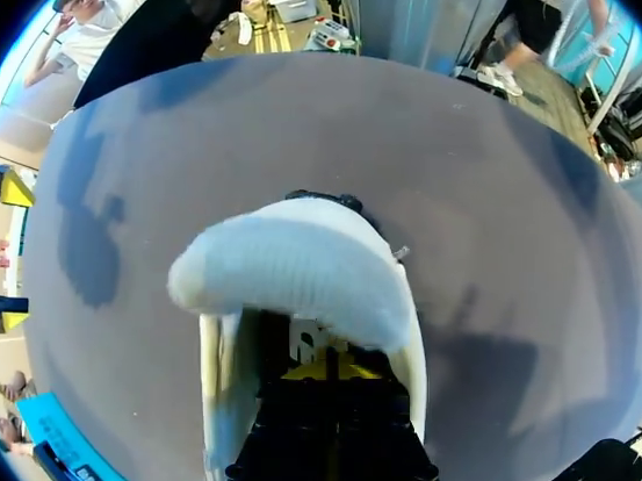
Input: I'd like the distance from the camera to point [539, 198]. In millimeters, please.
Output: 138 mm
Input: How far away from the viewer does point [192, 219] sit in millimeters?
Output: 174 mm
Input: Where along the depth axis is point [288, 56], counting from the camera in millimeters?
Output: 188 mm
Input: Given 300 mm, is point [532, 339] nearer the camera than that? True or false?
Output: True
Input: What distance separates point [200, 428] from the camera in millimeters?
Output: 149 mm
